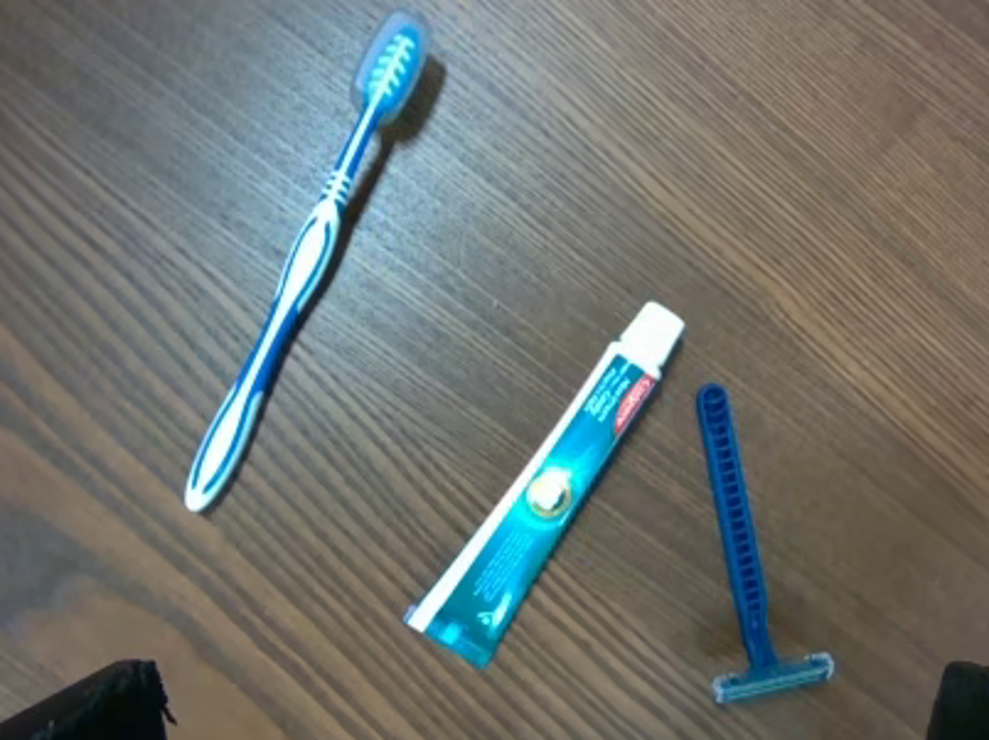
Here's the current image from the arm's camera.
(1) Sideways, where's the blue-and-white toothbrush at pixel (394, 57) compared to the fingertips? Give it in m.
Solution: 0.054 metres left
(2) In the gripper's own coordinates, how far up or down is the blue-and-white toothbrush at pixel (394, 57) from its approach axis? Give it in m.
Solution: 0.064 metres up
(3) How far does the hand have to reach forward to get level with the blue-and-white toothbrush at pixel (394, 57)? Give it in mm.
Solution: approximately 226 millimetres
